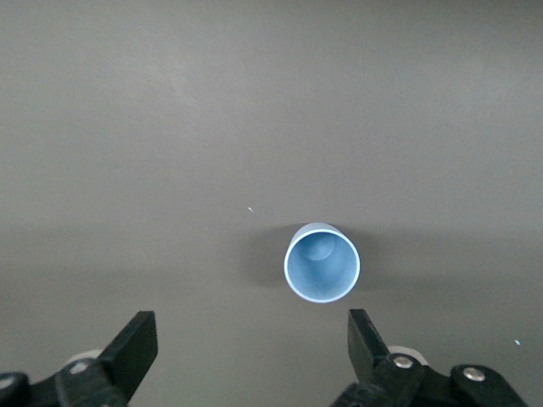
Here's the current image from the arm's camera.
| depth reading for the point at 167,275 | 46.8 cm. |
| the point at 323,198 z-depth | 43.6 cm. |
| distance from camera to the point at 343,310 | 46.2 cm. |
| depth of the point at 224,228 | 45.1 cm. |
| the point at 154,59 depth | 41.8 cm. |
